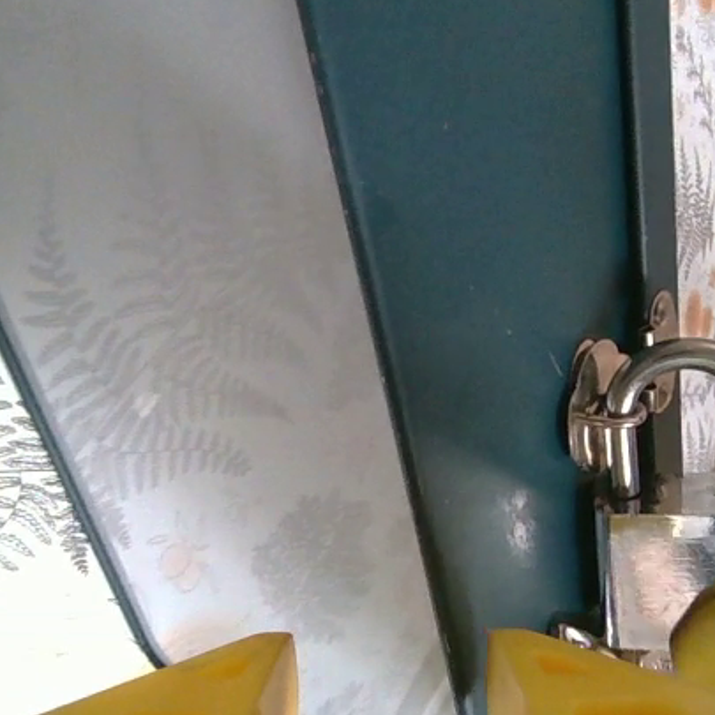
Prompt: From the tips of the fingers, how far forward along the approach axis is the padlock at (678,535)?
Response: Approximately 0.025 meters

Prompt: How far do you have to raise or lower the gripper, in its own frame, to point straight at the padlock at (678,535)?
Response: 0.003 meters up

Prompt: Is the padlock at (678,535) found on the right side of the jaws from the camera's view? (yes/no)
Response: Yes

